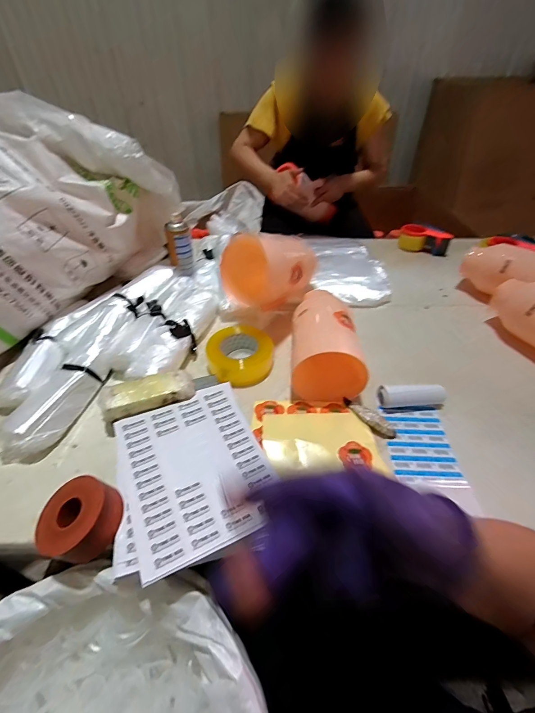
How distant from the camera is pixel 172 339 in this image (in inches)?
27.95

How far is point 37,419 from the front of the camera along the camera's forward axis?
571 mm

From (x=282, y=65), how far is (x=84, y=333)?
1277 millimetres

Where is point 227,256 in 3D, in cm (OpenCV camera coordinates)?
(-7.8, -19.6, 66.6)

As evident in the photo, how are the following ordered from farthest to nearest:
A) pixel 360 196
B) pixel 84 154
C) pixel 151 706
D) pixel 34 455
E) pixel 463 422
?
pixel 360 196 → pixel 84 154 → pixel 463 422 → pixel 34 455 → pixel 151 706

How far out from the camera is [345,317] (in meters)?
0.66

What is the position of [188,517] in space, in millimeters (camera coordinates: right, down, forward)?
(-109, 223, 470)

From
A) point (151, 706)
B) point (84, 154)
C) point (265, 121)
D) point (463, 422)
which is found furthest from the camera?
point (265, 121)

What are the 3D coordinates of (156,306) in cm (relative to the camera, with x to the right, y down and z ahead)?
(-26.2, -11.8, 79.7)

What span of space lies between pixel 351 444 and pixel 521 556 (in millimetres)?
271

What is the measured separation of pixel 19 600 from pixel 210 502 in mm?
269

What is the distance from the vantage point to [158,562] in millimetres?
426

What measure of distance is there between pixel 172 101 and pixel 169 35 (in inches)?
13.15

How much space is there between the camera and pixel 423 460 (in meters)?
0.56

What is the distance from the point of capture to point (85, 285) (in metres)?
0.82

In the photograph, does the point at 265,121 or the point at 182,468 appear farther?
the point at 265,121

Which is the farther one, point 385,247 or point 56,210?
point 385,247

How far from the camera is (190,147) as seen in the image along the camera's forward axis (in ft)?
8.19

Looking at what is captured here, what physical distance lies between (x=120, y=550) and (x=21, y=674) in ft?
0.74

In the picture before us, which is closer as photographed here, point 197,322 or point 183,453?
point 183,453

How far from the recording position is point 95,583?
1.489 ft

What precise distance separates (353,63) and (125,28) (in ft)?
6.00

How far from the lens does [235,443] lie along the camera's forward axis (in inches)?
21.57
